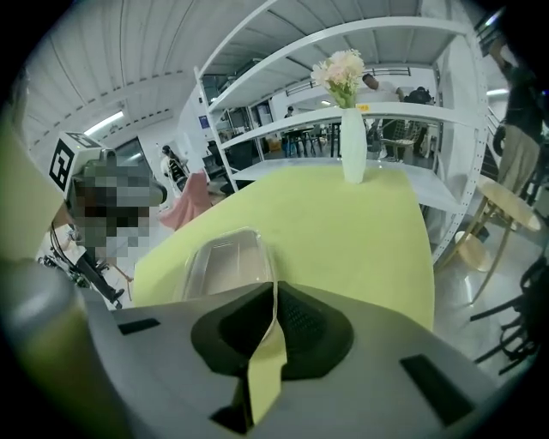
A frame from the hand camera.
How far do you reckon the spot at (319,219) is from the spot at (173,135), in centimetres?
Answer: 491.9
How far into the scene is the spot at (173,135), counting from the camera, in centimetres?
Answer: 297.9
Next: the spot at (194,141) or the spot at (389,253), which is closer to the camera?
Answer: spot at (389,253)
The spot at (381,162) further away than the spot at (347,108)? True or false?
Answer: true
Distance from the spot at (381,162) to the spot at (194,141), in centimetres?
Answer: 479.2
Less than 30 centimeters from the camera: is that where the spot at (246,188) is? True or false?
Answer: false
